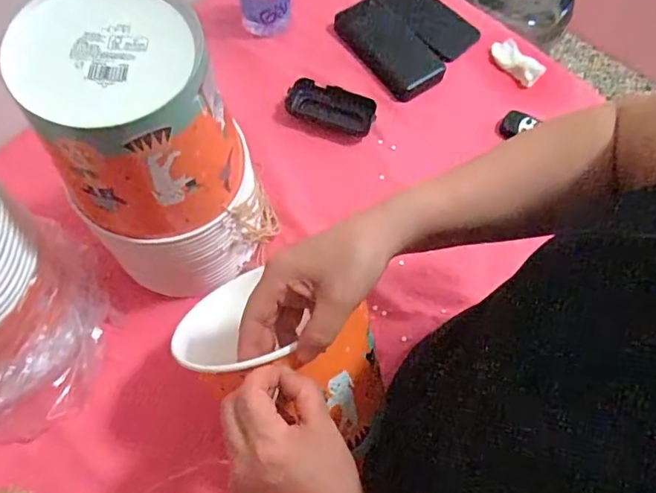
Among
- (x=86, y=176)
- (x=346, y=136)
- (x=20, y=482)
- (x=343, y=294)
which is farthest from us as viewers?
(x=346, y=136)

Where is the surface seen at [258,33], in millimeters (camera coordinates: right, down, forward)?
(-93, -282, 703)

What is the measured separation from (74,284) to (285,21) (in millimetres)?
434

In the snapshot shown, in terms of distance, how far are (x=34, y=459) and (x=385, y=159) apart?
0.499 metres

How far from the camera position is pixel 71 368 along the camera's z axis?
0.486 metres

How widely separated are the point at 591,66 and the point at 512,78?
1164 millimetres

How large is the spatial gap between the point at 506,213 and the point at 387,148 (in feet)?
0.988

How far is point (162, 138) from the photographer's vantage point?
0.349m

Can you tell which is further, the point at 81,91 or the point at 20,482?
the point at 20,482

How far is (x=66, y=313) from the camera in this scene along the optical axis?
487mm

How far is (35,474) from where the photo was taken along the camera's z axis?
46.5 centimetres

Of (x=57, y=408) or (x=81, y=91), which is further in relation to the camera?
(x=57, y=408)

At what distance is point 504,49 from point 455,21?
81mm

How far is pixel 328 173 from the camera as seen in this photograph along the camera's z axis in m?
0.629

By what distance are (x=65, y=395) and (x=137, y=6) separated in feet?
1.157

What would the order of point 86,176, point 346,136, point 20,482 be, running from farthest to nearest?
point 346,136 → point 20,482 → point 86,176

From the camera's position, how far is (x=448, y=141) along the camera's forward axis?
65.9 centimetres

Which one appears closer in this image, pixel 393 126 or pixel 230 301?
pixel 230 301

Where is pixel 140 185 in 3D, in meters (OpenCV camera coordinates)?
(-0.137, -0.044, 0.377)

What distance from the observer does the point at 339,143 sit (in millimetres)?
644

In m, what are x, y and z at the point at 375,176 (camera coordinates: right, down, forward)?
(0.058, -0.084, 0.630)

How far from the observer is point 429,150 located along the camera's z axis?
0.653m

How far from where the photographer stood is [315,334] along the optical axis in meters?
0.329
